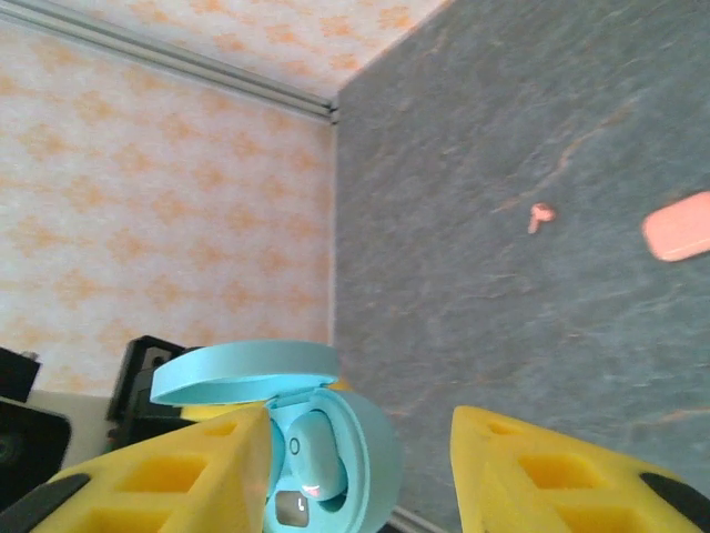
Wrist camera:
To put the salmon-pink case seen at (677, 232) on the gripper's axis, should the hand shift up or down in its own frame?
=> Down
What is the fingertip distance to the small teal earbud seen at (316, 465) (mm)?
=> About 22 mm
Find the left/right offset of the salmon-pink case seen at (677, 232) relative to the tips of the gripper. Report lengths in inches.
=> Right by 10.1 in
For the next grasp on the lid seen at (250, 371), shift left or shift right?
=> Left
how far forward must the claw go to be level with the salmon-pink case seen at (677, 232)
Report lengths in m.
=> About 0.256 m
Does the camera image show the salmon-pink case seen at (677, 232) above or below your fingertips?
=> Above
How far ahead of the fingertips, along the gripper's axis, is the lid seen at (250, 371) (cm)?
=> About 0.7 cm
